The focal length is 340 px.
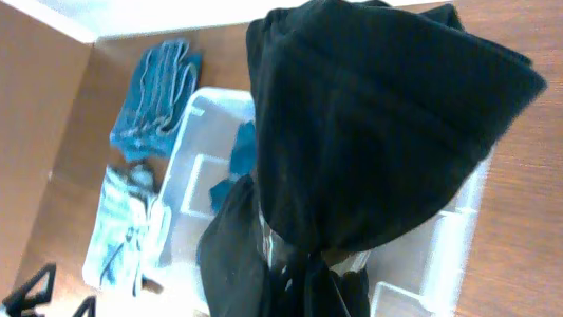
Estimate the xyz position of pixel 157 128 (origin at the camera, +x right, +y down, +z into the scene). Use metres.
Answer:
(-0.244, -0.059, 0.667)

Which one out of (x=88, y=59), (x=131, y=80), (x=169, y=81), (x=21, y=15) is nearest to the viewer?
(x=169, y=81)

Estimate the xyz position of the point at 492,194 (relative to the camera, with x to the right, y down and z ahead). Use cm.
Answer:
(24.3, 4.2, 39.9)

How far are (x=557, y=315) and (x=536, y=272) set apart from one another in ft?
0.14

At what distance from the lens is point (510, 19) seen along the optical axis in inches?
17.07

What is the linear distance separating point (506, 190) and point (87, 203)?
34.10 inches

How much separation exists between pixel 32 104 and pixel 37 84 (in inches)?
2.27

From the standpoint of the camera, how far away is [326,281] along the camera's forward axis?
0.08 m

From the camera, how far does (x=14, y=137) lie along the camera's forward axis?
2.950 ft

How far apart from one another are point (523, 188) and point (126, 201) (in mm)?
659

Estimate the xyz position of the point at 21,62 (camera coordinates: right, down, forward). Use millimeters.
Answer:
(-697, -256, 888)

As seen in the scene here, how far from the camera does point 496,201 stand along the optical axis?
396 millimetres

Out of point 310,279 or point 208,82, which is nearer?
point 310,279

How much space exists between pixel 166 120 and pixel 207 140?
0.573ft

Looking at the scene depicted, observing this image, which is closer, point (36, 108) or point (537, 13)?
point (537, 13)

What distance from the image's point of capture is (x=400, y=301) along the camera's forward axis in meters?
0.42

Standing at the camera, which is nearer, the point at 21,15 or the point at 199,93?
the point at 199,93

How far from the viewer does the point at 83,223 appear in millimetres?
824

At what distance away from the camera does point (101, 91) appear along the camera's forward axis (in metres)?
0.93

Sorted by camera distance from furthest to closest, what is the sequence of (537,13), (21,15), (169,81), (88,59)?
(88,59) → (21,15) → (169,81) → (537,13)

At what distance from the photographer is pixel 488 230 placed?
39.3 centimetres

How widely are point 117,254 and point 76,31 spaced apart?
685 mm

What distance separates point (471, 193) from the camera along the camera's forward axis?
1.345 feet
